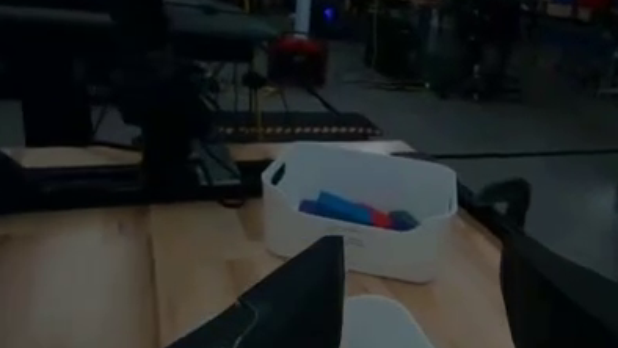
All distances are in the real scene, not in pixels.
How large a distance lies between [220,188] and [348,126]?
2978 millimetres

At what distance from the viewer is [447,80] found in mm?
4776

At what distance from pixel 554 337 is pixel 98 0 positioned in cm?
98.7

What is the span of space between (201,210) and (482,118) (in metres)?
3.920

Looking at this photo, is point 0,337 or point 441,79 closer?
point 0,337

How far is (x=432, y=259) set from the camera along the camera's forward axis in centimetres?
49.6

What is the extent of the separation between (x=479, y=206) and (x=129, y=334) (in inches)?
16.83

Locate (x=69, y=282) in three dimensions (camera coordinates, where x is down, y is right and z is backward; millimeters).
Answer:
(95, -206, -474)

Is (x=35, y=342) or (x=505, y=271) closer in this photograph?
(x=505, y=271)

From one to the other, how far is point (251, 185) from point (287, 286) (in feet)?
1.862

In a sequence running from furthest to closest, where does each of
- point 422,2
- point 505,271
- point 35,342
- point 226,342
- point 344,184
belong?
1. point 422,2
2. point 344,184
3. point 35,342
4. point 505,271
5. point 226,342

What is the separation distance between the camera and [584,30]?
4934 millimetres

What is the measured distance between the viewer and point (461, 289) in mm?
501

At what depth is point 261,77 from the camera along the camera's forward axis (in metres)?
1.269

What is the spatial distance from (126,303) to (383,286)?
231mm

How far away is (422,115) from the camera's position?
13.276ft

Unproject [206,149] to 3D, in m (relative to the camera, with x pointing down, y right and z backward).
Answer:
(-0.032, -0.133, -0.700)

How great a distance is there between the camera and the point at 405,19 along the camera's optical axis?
487.7 cm

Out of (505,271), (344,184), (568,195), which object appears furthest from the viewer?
(568,195)

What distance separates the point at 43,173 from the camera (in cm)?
61.1

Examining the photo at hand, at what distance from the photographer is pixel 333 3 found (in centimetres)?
509.5

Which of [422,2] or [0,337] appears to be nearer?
[0,337]

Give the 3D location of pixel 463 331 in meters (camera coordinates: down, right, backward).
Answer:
(0.141, 0.138, -0.443)
